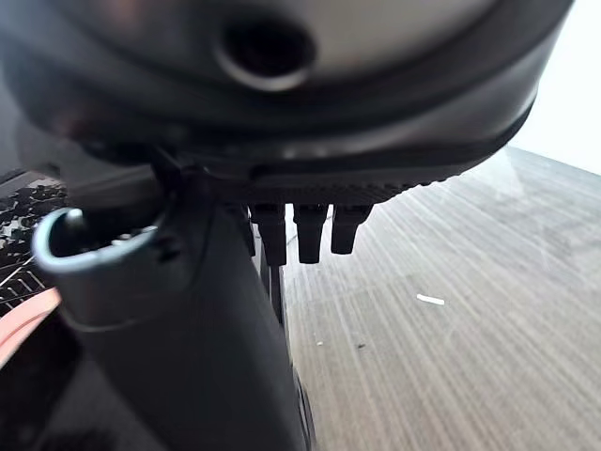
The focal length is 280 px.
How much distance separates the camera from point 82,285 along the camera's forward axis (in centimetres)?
4.1

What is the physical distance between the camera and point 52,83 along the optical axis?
0.131ft

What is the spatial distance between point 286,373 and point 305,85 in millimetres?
65

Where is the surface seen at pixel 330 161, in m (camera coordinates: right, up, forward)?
(0.005, 0.014, 0.051)

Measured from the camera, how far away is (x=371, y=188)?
0.203 feet

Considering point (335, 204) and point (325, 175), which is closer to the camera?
point (325, 175)

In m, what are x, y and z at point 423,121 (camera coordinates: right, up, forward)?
(0.022, 0.020, 0.049)

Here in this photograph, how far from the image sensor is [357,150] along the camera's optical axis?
0.051 m

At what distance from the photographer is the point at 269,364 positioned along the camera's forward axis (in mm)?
63

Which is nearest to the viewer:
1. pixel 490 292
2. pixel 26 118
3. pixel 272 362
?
pixel 26 118

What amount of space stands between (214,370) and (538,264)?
78.5cm

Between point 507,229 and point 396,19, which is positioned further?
point 507,229

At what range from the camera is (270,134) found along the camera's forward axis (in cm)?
4.8

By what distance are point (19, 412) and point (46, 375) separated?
1.1 cm

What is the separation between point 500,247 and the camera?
68.1cm

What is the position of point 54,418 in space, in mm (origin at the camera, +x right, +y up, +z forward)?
(-69, -52, 79)

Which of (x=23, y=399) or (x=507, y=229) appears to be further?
(x=507, y=229)

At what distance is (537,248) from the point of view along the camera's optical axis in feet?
2.160

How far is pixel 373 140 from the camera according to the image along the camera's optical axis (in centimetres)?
5.1

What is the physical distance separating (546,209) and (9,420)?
1.002 metres

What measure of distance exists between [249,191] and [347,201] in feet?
0.089

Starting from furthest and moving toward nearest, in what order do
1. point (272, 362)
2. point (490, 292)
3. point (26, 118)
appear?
point (490, 292) → point (272, 362) → point (26, 118)

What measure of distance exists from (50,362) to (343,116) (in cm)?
9.8
